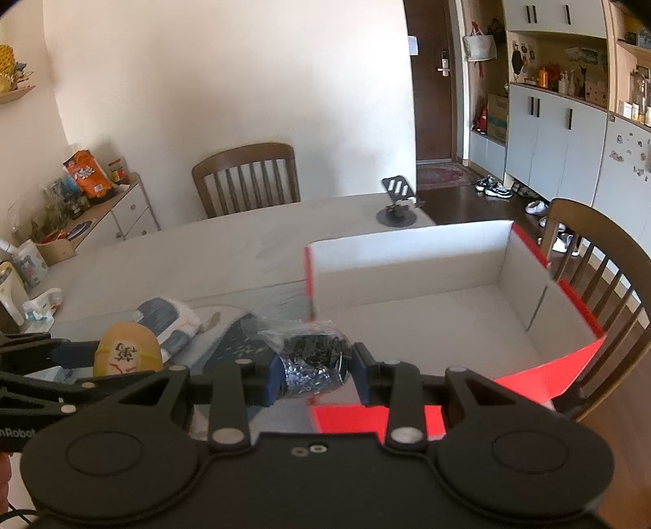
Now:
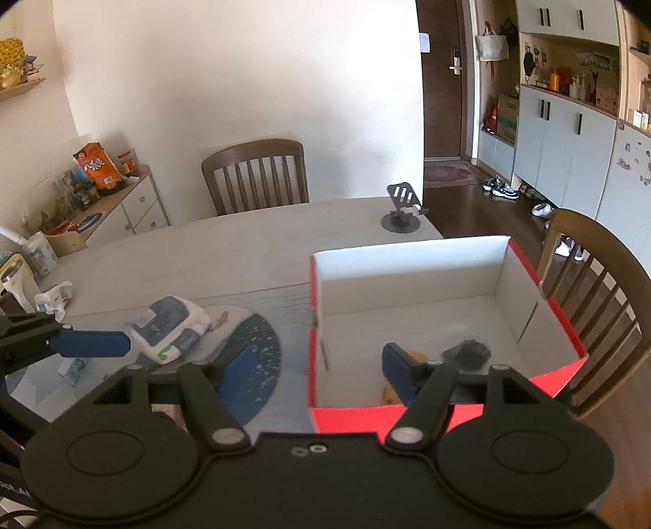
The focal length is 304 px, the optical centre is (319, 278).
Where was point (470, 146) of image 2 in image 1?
[461, 148]
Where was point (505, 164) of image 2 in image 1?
[497, 163]
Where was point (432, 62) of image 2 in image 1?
[421, 65]
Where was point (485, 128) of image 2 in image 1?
[475, 129]
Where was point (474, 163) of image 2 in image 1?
[466, 164]
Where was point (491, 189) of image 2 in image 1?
[484, 189]
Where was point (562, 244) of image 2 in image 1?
[559, 240]
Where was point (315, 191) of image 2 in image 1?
[307, 194]
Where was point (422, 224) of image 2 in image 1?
[418, 218]
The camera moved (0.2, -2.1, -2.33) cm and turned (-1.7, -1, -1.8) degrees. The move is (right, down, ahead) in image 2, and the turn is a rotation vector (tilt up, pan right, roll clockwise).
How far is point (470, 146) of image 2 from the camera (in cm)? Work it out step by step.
Same point in image 1: (461, 148)
Lens distortion: too large to triangulate
Depth by eye: about 263.7 cm
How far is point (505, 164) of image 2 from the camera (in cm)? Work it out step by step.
Same point in image 1: (497, 163)
Lens distortion: too large to triangulate
Depth by eye: about 219.8 cm
